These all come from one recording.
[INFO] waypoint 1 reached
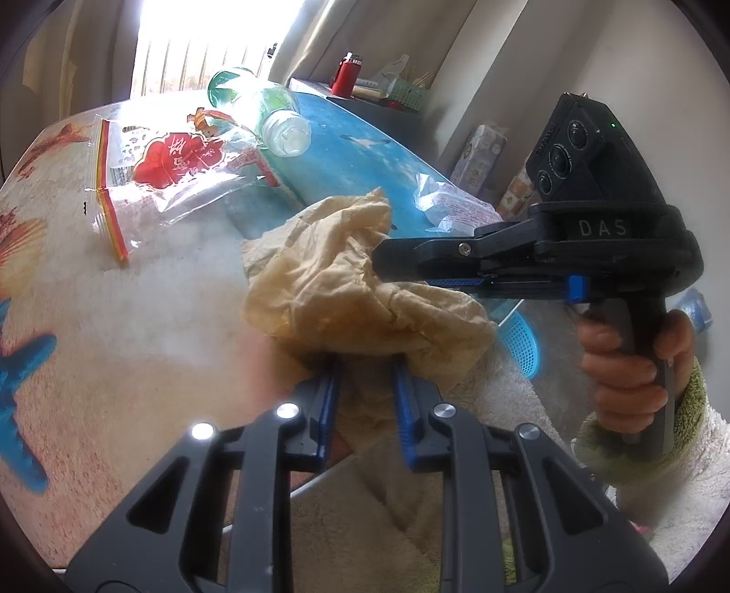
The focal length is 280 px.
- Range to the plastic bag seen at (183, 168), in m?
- Close to 0.161 m.
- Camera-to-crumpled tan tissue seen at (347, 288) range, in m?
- Close to 0.103 m.
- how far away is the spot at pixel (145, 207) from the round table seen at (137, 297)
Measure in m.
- My estimate is 0.066 m.
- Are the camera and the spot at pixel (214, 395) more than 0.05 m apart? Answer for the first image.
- Yes.
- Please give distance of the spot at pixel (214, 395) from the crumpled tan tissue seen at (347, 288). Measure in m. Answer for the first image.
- I get 0.073 m.
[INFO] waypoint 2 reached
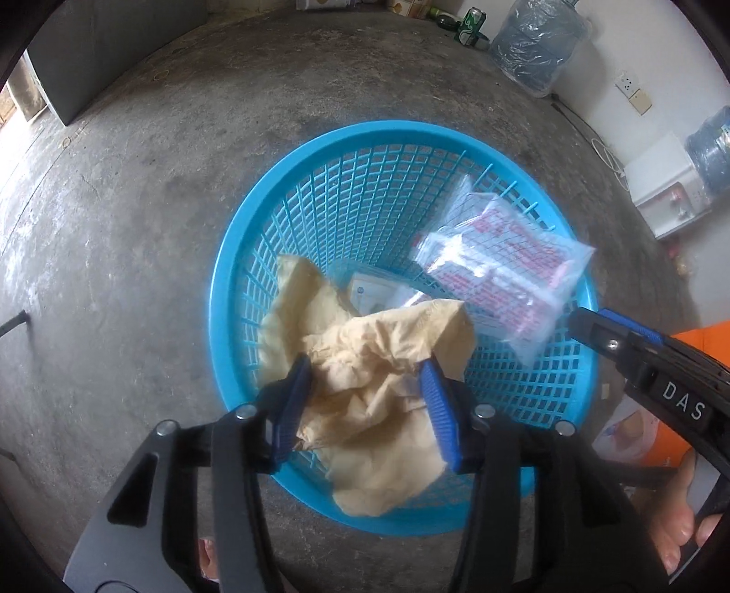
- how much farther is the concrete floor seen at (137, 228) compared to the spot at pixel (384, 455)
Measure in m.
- The gap is 0.199 m.
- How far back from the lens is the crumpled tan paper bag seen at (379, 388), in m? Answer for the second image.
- It's roughly 0.102 m from the lens.
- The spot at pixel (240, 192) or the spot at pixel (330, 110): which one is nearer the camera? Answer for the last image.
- Going with the spot at pixel (240, 192).
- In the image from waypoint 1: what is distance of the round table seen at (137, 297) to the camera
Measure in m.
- The round table seen at (137, 297) sits about 0.108 m away.
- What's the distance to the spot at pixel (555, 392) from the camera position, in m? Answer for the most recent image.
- Roughly 0.166 m.
